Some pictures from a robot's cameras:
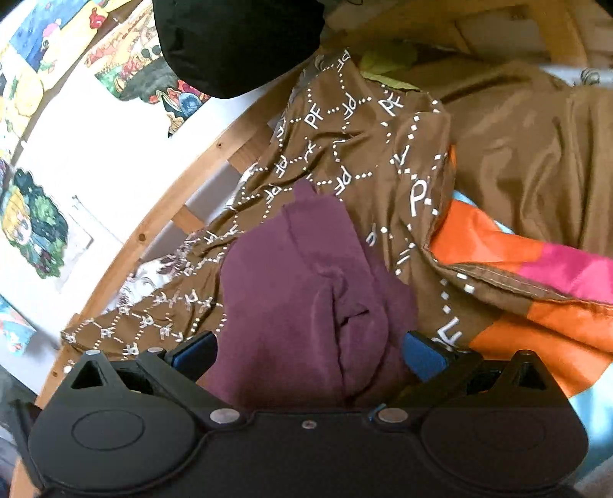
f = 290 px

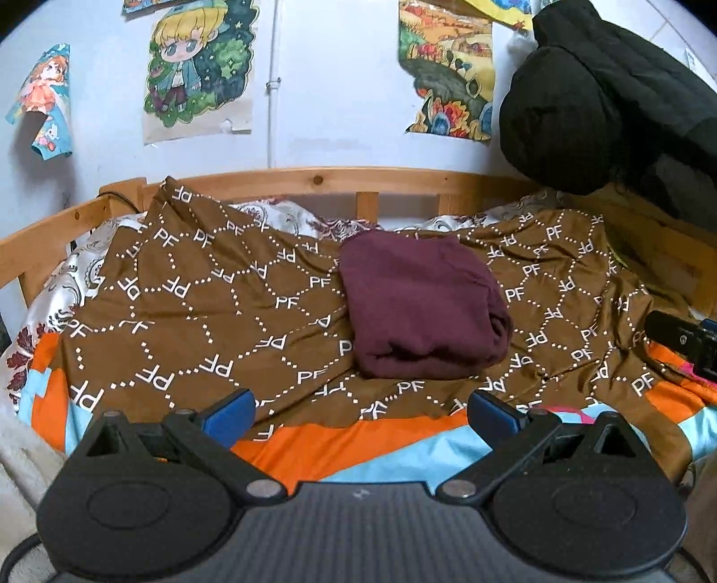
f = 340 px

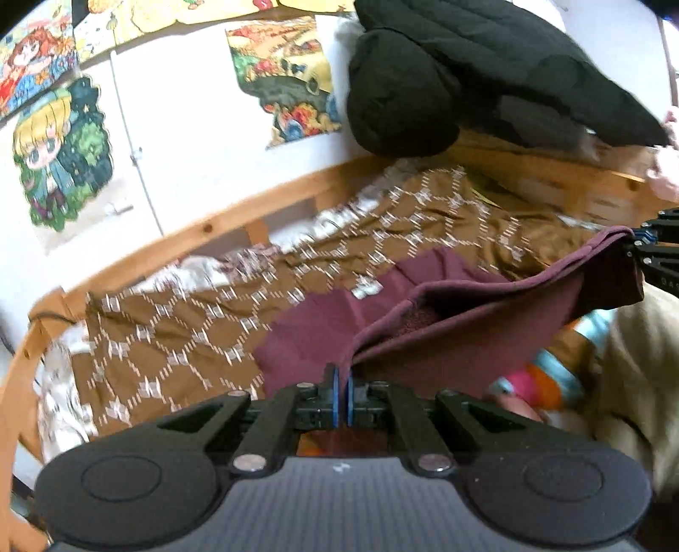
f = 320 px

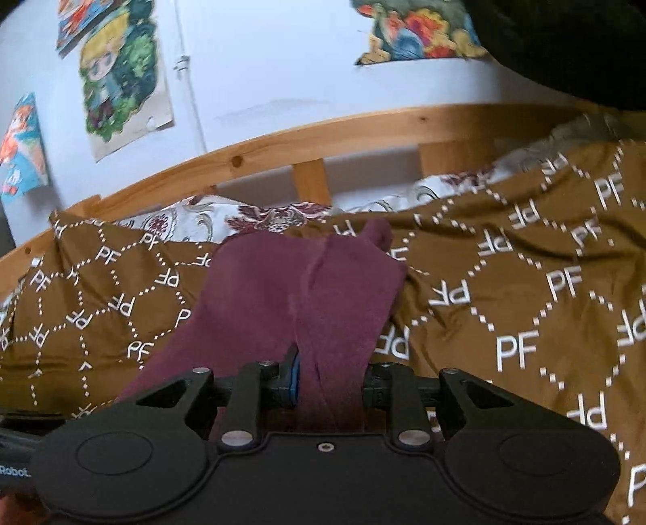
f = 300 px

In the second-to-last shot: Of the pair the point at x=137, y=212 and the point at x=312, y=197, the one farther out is the point at x=312, y=197.
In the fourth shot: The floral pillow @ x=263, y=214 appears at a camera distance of 0.452 m.
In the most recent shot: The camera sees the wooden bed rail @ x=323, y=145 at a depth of 0.402 m.
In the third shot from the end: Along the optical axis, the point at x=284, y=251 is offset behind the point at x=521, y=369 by 0.164 m.
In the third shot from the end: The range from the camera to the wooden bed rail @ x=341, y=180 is 0.646 m.
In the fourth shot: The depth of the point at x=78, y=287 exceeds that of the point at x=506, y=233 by 0.066 m.
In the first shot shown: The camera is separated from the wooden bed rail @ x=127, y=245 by 0.592 m.
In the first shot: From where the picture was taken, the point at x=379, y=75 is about 0.307 m away.
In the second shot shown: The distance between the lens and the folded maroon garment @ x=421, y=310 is 0.376 m.
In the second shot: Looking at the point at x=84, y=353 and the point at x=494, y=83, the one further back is the point at x=494, y=83.
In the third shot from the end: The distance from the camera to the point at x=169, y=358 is 0.282 m.
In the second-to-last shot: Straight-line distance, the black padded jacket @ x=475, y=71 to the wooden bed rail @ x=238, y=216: 0.583 m.
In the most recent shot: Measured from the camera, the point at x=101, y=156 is 0.495 m away.
